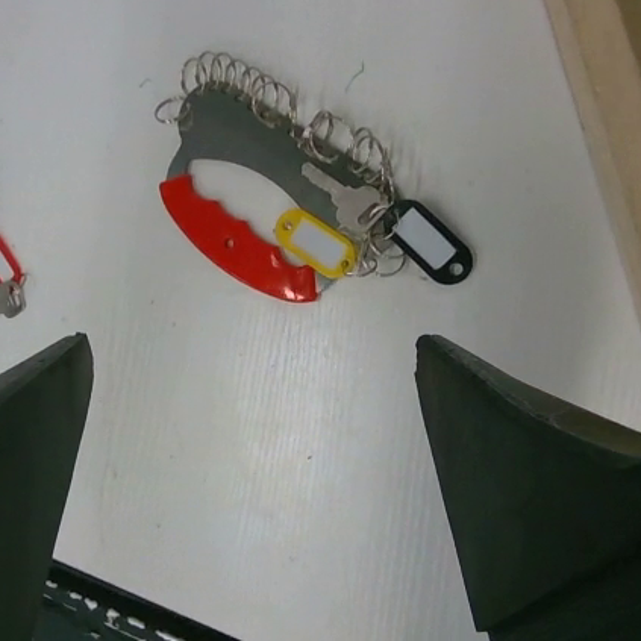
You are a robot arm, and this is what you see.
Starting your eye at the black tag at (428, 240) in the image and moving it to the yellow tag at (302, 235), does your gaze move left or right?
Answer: left
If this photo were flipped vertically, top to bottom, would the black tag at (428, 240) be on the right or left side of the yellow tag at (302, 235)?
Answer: right
